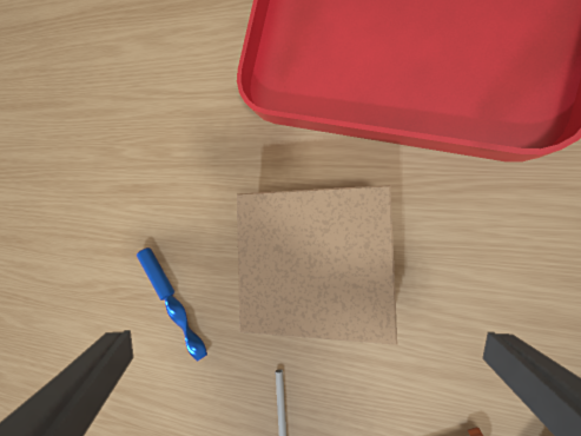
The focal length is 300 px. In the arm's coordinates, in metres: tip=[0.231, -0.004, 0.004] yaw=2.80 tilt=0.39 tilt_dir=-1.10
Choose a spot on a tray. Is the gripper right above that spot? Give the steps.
Tray: at (440, 33)
Going straight down, the gripper lands at: (333, 289)
Gap right in the image ≈ 0.055 m
Gap up in the image ≈ 0.135 m
Image right, in the arm's axes = (cos(yaw), sin(yaw)) = (cos(2.80), sin(2.80)) = (-0.942, 0.335)
Image up, in the arm's axes = (-sin(yaw), cos(yaw)) = (-0.335, -0.942)
Move = gap right · image right + gap up · image up = 0.055 · (-0.942, 0.335) + 0.135 · (-0.335, -0.942) = (-0.097, -0.109) m
Target = tip + move = (0.231, -0.004) + (-0.097, -0.109) = (0.134, -0.113) m
Length of the move = √((-0.097)² + (-0.109)²) = 0.146 m
Lined up (within 0.02 m)? 0.146 ≥ 0.02, so no
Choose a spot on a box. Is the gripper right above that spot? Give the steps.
Box: at (317, 264)
Going straight down, the gripper lands at: (333, 289)
Gap right in the image ≈ -0.007 m
Gap up in the image ≈ 0.011 m
Image right, in the arm's axes = (cos(yaw), sin(yaw)) = (cos(2.80), sin(2.80)) = (-0.942, 0.335)
Image up, in the arm's axes = (-sin(yaw), cos(yaw)) = (-0.335, -0.942)
Move = gap right · image right + gap up · image up = -0.007 · (-0.942, 0.335) + 0.011 · (-0.335, -0.942) = (0.003, -0.013) m
Target = tip + move = (0.231, -0.004) + (0.003, -0.013) = (0.234, -0.017) m
Length of the move = √(0.003² + (-0.013)²) = 0.013 m
Lined up (within 0.02 m)? 0.013 < 0.02, so yes
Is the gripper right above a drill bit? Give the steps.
Drill bit: at (171, 302)
Going straight down, the gripper lands at: (333, 289)
Gap right in the image ≈ -0.108 m
Gap up in the image ≈ -0.022 m
Image right, in the arm's axes = (cos(yaw), sin(yaw)) = (cos(2.80), sin(2.80)) = (-0.942, 0.335)
Image up, in the arm's axes = (-sin(yaw), cos(yaw)) = (-0.335, -0.942)
Move = gap right · image right + gap up · image up = -0.108 · (-0.942, 0.335) + (-0.022) · (-0.335, -0.942) = (0.109, -0.015) m
Target = tip + move = (0.231, -0.004) + (0.109, -0.015) = (0.340, -0.019) m
Length of the move = √(0.109² + (-0.015)²) = 0.110 m
Lined up (within 0.02 m)? 0.110 ≥ 0.02, so no
